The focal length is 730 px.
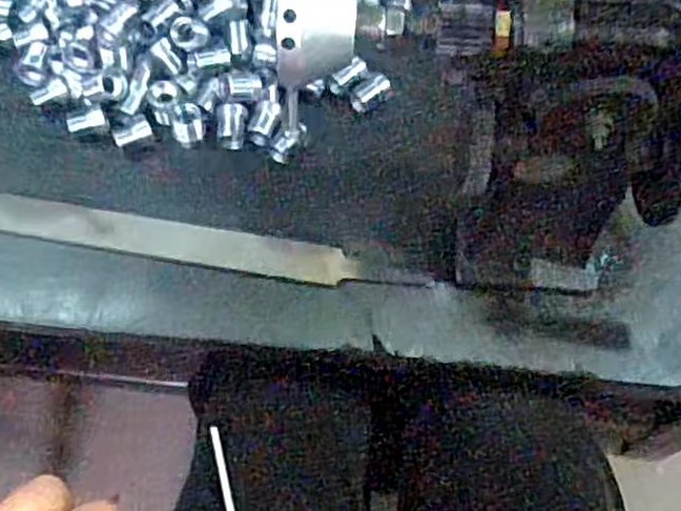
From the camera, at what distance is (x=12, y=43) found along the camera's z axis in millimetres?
477

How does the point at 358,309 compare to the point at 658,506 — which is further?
the point at 658,506

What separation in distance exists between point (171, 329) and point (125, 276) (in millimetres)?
42

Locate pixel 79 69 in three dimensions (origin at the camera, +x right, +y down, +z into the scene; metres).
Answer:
(-0.165, -0.117, 0.458)

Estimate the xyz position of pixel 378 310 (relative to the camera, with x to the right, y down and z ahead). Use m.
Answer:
(0.022, 0.031, 0.416)

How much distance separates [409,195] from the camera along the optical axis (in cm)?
44.9

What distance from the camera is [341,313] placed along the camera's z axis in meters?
0.416

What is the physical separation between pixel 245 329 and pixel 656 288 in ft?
0.782

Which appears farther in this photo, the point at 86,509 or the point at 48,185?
the point at 48,185

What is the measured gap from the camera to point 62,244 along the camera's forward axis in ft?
1.387

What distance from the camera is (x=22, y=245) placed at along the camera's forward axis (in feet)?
1.390

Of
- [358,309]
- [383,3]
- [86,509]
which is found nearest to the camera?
[86,509]

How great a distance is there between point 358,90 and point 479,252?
13.3 cm

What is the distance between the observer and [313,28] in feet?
0.932

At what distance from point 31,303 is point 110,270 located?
0.159 ft

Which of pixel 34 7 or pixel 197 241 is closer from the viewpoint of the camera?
pixel 197 241

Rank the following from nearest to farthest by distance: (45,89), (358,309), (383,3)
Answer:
(358,309)
(45,89)
(383,3)

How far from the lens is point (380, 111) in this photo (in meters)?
0.473

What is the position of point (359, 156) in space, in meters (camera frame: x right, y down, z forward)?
(0.012, -0.063, 0.464)

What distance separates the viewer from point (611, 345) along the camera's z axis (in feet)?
1.395

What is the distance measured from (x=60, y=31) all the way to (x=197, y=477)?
12.10 inches

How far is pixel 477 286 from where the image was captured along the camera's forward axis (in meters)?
0.428

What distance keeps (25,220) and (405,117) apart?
24.1cm
